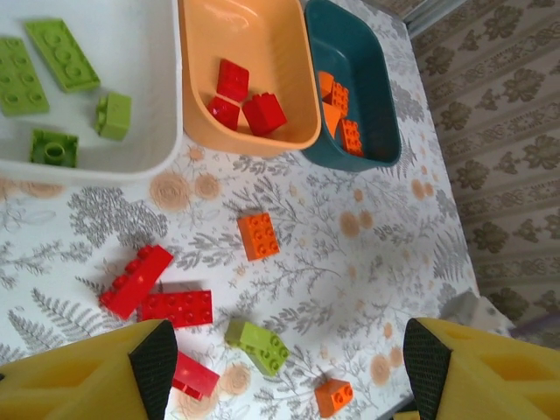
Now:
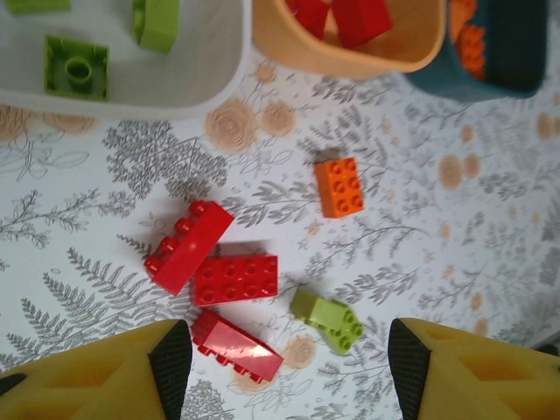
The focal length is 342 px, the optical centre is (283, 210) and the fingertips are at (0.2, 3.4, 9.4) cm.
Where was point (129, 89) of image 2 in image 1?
[92, 164]
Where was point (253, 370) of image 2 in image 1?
[193, 387]
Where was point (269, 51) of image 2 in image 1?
[197, 138]
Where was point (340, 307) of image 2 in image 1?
[267, 331]
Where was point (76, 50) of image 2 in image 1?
[54, 138]
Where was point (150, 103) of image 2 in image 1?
[108, 170]
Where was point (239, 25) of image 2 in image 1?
[174, 121]
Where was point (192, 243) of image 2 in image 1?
[140, 277]
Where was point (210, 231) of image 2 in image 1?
[154, 268]
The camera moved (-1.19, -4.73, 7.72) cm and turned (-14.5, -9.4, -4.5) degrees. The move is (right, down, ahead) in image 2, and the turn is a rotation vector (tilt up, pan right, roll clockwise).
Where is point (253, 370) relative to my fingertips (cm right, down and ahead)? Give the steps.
Match in image 1: (193, 387)
Lens distortion: small
Corrected for the turn = (193, 387) rotated by (14.5, 9.4, 4.5) degrees = (248, 280)
Shift in y = 280 - 370 = -90 px
Pixels from centre = 280 - 210 = 70 px
Depth = (focal length * move down - pixels from centre * move ahead) / shift = (342 * (-4.73) - 70 * 7.72) / (-90) = (-1617.66 - 540.4) / (-90) = -2158.06 / (-90) = 24.0 cm
Right of the camera = (x - centre x) * depth / focal length = (253 - 283) * 24.0 / 342 = -2.1 cm
Down from the camera = (y - centre y) * depth / focal length = (370 - 210) * 24.0 / 342 = 11.2 cm
Offset = (right, down, depth) - fingertips = (-2.1, 11.2, 24.0) - (0.2, 3.4, 9.4) = (-2.3, 7.8, 14.6) cm
Would closing now pinch that exact spot? no
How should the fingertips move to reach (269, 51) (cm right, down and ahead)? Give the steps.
Match in image 1: (197, 138)
Lens distortion: small
Corrected for the turn = (197, 138) rotated by (14.5, 9.4, 4.5) degrees = (260, 39)
Shift in y = 39 - 51 = -12 px
Pixels from centre = 39 - 210 = -171 px
Depth = (focal length * move down - pixels from centre * move ahead) / shift = (342 * (-4.73) - (-171) * 7.72) / (-12) = (-1617.66 - (-1320.12)) / (-12) = -297.54 / (-12) = 24.8 cm
Right of the camera = (x - centre x) * depth / focal length = (269 - 283) * 24.8 / 342 = -1.0 cm
Down from the camera = (y - centre y) * depth / focal length = (51 - 210) * 24.8 / 342 = -11.5 cm
Offset = (right, down, depth) - fingertips = (-1.0, -11.5, 24.8) - (0.2, 3.4, 9.4) = (-1.2, -14.9, 15.4) cm
Would closing now pinch that exact spot? no
